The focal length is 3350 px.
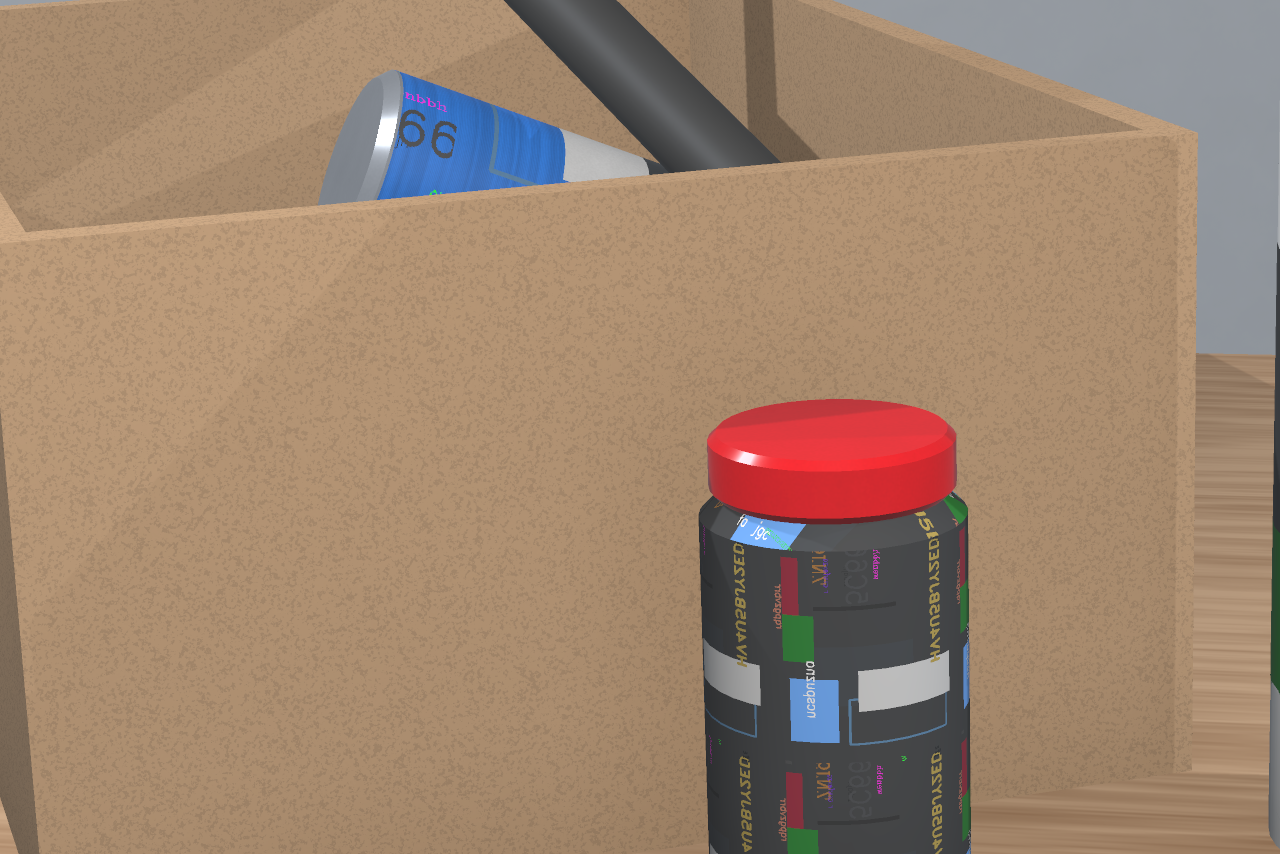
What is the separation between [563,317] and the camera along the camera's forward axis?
0.801 m

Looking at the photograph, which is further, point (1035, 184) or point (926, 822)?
point (1035, 184)

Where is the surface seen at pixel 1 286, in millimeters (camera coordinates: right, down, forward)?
(-145, -32, 760)

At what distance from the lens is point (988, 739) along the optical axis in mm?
862

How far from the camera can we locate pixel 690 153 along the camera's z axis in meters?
0.937

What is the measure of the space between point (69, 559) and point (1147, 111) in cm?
281.5

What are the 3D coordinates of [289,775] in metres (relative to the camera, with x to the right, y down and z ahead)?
(-0.085, 0.084, 0.809)

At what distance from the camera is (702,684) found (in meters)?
0.835

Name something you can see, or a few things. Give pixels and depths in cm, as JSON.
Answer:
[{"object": "jar", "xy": [835, 632], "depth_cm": 75.8}]

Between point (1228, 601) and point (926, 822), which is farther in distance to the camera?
point (1228, 601)

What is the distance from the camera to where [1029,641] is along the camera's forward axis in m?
0.859

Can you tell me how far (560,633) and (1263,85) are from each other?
2794 mm

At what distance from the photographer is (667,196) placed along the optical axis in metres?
0.801

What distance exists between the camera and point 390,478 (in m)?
0.798

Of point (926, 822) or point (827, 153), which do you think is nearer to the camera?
point (926, 822)

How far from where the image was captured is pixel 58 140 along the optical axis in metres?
1.146

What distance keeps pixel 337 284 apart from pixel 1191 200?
0.717 ft

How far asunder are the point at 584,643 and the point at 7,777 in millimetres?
159
